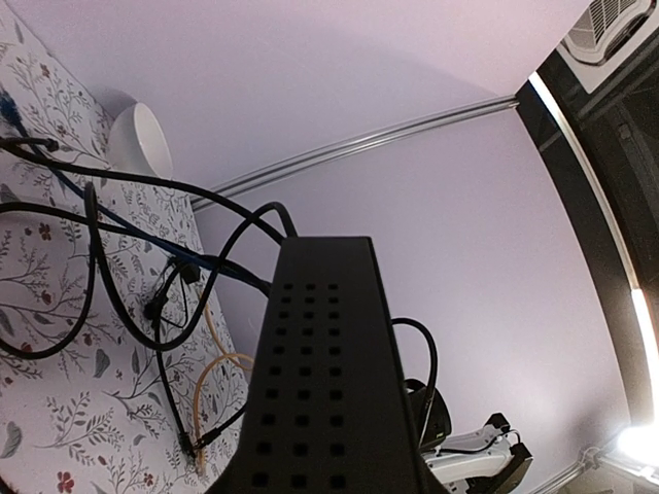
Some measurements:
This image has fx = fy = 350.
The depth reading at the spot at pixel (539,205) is 85 cm.
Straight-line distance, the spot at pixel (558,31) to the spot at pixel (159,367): 98 cm.
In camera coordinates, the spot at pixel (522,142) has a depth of 89 cm.
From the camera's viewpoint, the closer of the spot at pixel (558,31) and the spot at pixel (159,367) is the spot at pixel (159,367).
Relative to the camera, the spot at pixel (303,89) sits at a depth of 58 cm.
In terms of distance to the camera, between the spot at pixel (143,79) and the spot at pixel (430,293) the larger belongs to the spot at pixel (430,293).
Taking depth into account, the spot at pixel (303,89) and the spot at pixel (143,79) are 28 cm apart.
